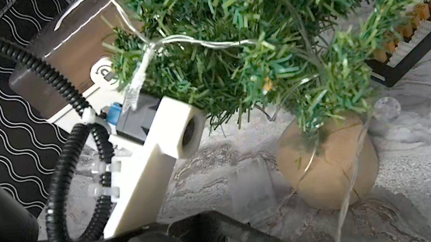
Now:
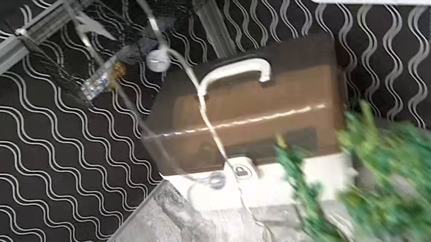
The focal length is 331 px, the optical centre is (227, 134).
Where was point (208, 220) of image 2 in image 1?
hidden
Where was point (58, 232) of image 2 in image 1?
out of view
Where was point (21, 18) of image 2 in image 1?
out of view
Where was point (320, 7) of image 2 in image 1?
out of view
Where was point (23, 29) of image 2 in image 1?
out of view
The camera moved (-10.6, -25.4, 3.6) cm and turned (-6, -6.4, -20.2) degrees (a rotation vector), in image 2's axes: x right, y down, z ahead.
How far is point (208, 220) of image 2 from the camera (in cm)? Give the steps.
Match in image 1: hidden, so can't triangulate
Estimated depth ≈ 65.4 cm
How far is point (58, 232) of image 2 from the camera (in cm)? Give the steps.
Match in image 1: out of view, so can't triangulate
Estimated depth ≈ 69.1 cm
